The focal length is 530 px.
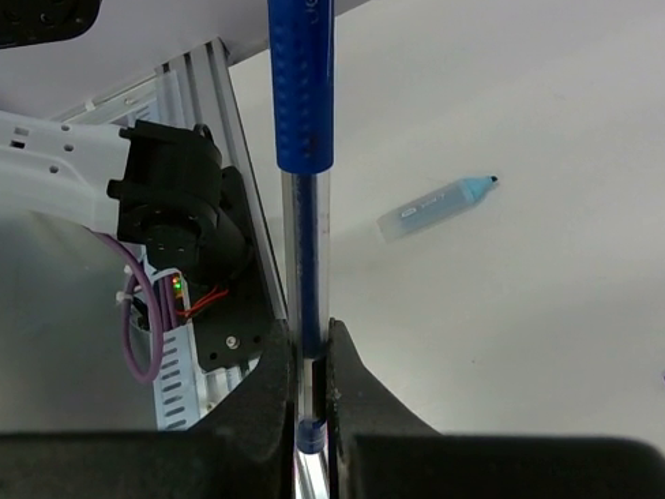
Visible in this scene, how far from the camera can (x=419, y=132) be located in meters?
0.49

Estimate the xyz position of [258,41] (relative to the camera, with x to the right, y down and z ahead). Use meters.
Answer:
(-0.091, -0.253, 0.652)

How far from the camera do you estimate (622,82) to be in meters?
0.45

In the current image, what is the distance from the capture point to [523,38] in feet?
1.65

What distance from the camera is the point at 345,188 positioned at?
485 mm

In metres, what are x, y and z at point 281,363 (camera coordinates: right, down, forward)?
(-0.011, 0.024, 0.111)

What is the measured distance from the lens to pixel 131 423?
44.0 centimetres

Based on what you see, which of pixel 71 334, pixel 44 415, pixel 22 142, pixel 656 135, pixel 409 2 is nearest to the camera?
pixel 22 142

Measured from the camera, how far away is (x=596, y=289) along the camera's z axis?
1.237 ft

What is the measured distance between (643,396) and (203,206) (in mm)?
313

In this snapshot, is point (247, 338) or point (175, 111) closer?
point (247, 338)

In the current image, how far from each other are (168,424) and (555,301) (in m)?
0.31

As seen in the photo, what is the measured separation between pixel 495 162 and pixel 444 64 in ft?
0.42

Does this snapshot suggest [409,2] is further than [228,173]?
Yes

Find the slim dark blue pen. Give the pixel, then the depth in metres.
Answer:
[301,97], 0.088 metres

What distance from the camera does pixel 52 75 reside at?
2.067ft

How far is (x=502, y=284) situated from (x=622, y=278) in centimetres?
8.0

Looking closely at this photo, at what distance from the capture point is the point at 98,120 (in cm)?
64.3
